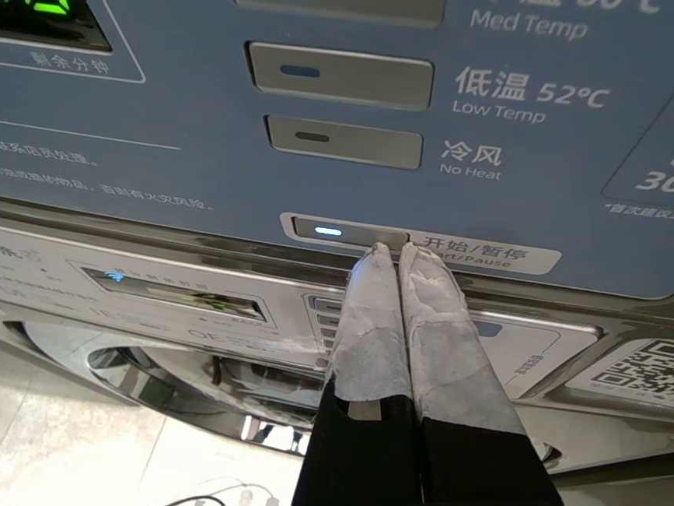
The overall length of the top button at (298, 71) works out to 3 cm.
